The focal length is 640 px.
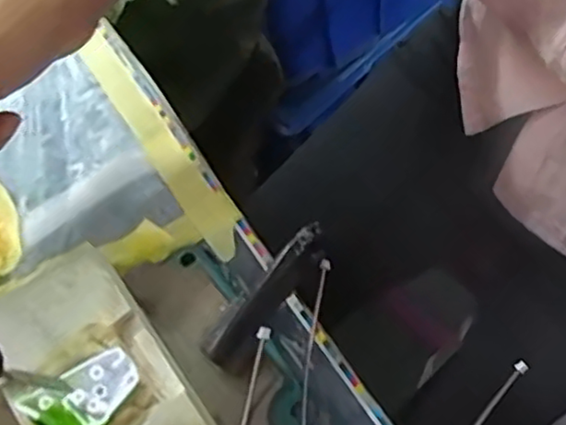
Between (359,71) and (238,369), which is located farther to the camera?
(359,71)

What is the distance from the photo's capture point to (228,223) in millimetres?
347

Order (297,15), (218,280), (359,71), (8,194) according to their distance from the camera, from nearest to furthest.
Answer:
(218,280) < (8,194) < (297,15) < (359,71)

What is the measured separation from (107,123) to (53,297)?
0.12 metres

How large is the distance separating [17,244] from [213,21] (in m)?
0.33

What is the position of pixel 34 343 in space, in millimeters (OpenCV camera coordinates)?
(-102, 54, 283)

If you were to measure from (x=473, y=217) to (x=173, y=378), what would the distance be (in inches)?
14.21

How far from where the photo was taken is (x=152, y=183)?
0.36 m

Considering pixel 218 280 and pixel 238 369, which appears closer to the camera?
pixel 238 369

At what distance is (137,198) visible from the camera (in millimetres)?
356

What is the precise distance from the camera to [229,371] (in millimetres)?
289

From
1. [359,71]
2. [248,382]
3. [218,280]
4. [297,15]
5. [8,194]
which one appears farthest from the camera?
[359,71]

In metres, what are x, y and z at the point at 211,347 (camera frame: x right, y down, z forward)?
(-0.030, 0.059, 0.290)

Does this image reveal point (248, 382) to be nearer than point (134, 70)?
Yes

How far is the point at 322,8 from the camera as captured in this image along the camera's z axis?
0.76m

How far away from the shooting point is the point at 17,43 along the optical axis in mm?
270

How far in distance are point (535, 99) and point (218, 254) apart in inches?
8.88

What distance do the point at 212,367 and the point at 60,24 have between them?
0.527ft

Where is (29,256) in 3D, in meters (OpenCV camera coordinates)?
(-0.128, 0.022, 0.348)

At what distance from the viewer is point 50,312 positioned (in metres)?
0.28

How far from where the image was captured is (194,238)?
13.50 inches

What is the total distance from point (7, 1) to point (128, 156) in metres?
0.11

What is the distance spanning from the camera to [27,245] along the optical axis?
35.2 centimetres
